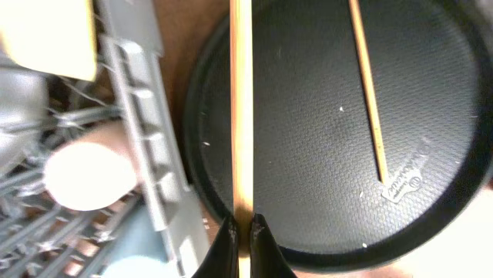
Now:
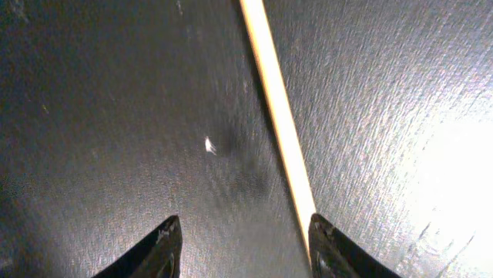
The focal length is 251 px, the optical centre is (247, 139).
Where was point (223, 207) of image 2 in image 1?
[339, 130]
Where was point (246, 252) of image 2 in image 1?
[340, 153]
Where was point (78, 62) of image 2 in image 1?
[309, 58]
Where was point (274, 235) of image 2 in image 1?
[354, 147]
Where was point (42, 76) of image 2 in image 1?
[292, 58]
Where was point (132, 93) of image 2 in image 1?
[324, 76]
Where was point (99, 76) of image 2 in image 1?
[314, 66]
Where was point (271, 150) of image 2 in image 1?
[365, 113]
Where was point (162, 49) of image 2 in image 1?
[342, 64]
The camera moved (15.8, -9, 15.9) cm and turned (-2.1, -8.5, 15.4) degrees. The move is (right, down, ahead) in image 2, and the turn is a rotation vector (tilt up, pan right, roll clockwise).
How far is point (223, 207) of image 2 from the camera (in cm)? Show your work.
Same point in image 1: (339, 130)
Lens distortion: small
Without the rotation = (339, 130) rotated by (2.1, 8.5, -15.4) degrees = (376, 89)
Parallax in x = 376 - 223 = 153 px
Pixels from centre = 376 - 247 = 129 px
Depth = (focal length * move right - pixels from centre * move ahead) / parallax = (251 * 15.8 - 129 * 15.9) / 153 = (3965.8 - 2051.1) / 153 = 1914.7 / 153 = 12.5 cm
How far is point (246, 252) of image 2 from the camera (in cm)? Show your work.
Same point in image 1: (340, 153)
Lens distortion: small
Without the rotation = (340, 153) rotated by (2.1, 8.5, -15.4) degrees = (384, 112)
Parallax in y = 112 - 252 = -140 px
Pixels from centre = 112 - 139 = -27 px
Depth = (focal length * move down - pixels from centre * move ahead) / parallax = (251 * (-9) - (-27) * 15.9) / (-140) = (-2259 - (-429.3)) / (-140) = -1829.7 / (-140) = 13.1 cm
